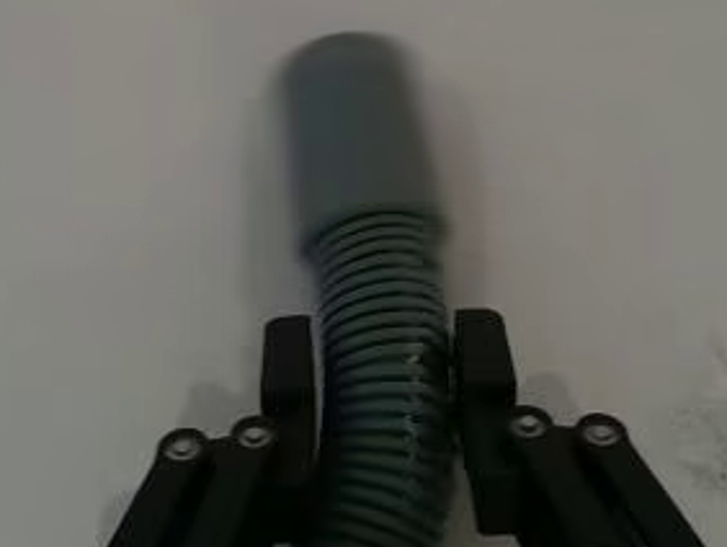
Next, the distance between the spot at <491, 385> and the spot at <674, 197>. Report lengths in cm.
6.7 cm.

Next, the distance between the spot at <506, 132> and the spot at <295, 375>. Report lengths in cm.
7.4 cm.

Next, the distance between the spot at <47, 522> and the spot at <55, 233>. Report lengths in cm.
5.5 cm.

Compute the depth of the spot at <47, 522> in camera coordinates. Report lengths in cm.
18.0 cm.

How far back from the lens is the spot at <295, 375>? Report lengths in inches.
6.3 in.

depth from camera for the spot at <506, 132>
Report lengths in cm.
20.4 cm.

